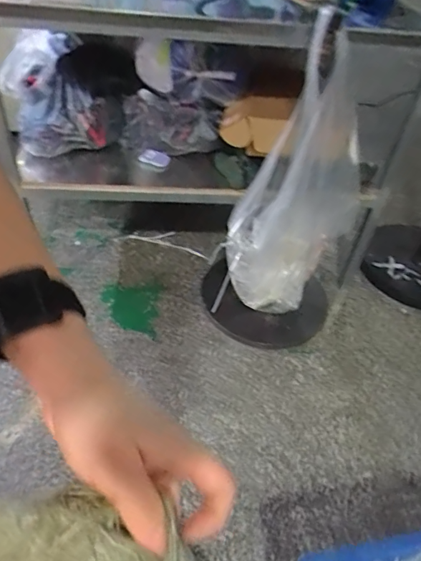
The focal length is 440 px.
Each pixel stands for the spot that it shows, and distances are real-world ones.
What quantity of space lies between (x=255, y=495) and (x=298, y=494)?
0.093 metres

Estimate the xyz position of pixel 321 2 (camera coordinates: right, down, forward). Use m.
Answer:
(0.255, -0.637, 1.010)

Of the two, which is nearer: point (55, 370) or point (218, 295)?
point (55, 370)

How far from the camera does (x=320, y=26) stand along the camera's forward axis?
938mm

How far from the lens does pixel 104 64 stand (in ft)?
3.898

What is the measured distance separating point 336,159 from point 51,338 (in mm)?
1002

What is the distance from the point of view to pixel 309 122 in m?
1.060

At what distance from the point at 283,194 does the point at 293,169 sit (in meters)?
0.068

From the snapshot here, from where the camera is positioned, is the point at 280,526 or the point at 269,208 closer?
the point at 280,526

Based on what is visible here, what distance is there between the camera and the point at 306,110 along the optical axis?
1046 mm

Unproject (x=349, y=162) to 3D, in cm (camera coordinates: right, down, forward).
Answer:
(34.6, -29.3, 109.8)

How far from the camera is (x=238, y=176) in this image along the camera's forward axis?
3.806 ft

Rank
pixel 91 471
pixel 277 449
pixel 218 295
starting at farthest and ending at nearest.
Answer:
pixel 218 295
pixel 277 449
pixel 91 471

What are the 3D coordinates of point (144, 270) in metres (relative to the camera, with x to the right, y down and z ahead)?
(-0.221, -0.034, 1.465)

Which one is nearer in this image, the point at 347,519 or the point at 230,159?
the point at 347,519

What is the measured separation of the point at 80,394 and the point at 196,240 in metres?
1.341

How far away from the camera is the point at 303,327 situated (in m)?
1.332

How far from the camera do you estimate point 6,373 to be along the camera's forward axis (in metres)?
1.092

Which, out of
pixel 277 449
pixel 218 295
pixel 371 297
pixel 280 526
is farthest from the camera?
pixel 371 297

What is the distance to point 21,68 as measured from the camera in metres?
1.207

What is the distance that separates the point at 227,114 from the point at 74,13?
0.452 metres

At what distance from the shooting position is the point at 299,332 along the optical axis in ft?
4.399

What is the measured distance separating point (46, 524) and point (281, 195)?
981 millimetres
